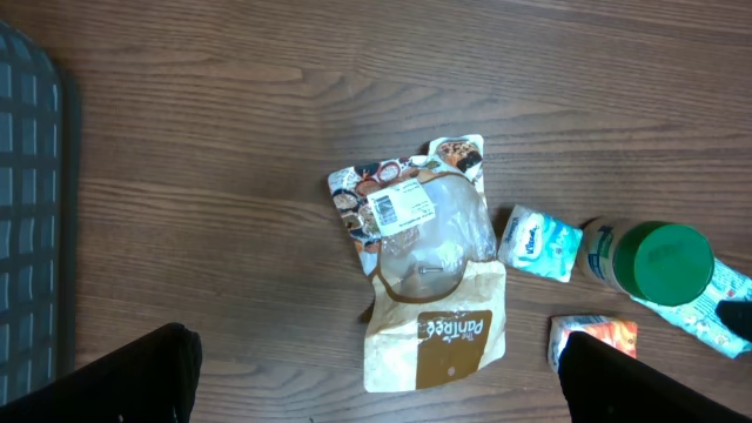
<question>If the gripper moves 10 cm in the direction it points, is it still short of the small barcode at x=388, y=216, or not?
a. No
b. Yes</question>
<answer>b</answer>
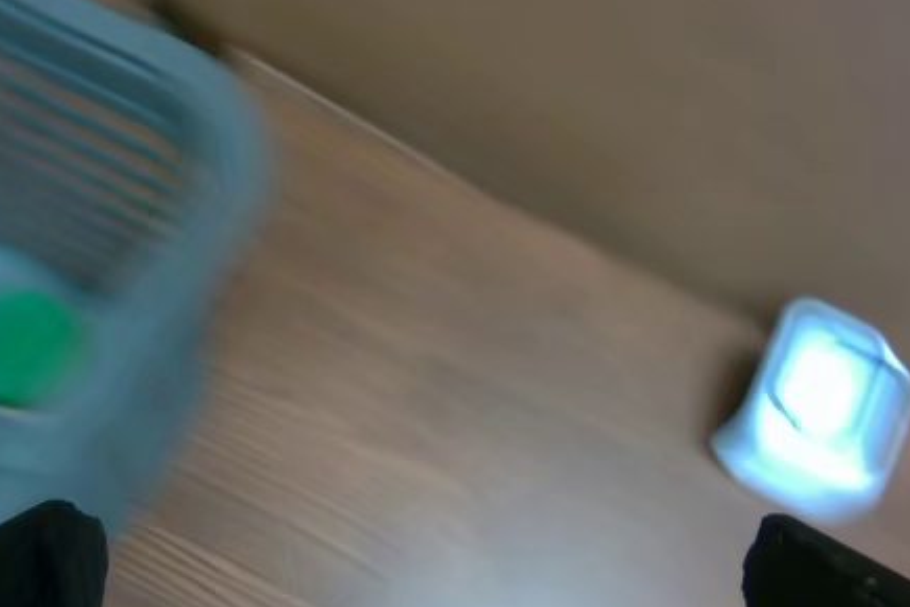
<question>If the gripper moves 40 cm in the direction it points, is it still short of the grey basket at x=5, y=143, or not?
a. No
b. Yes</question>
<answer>a</answer>
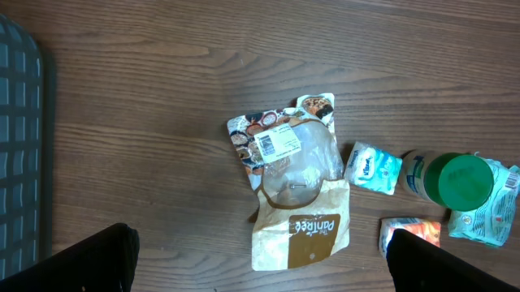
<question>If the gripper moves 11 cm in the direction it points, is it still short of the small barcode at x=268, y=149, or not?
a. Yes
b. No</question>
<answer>a</answer>
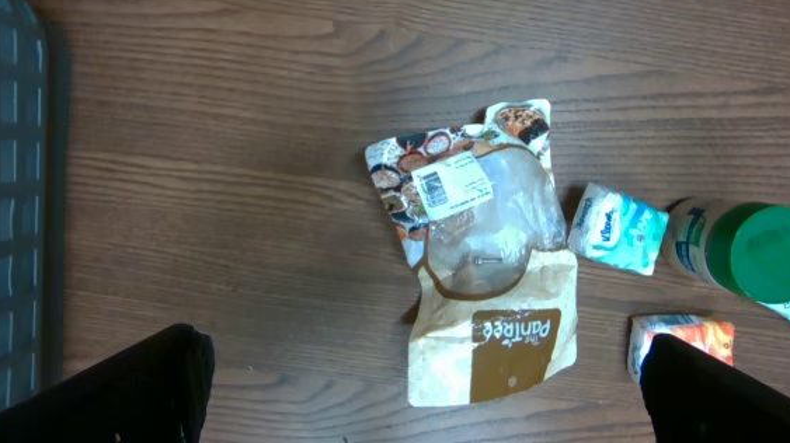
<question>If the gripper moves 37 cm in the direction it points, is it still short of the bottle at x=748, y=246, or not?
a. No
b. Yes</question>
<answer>a</answer>
